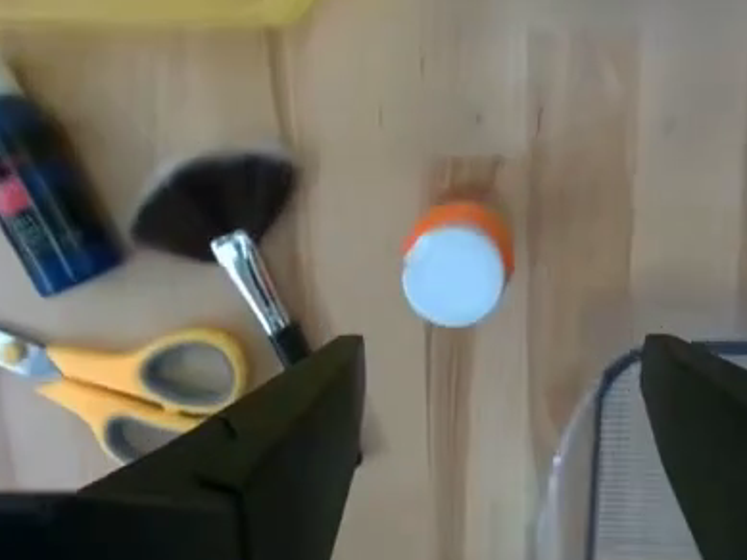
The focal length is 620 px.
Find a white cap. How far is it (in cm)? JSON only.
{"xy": [452, 263], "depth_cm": 16.1}
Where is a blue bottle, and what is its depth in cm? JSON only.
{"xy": [12, 146], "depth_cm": 23.3}
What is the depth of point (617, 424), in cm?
27.3
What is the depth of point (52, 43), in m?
0.252
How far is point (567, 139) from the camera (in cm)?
25.1
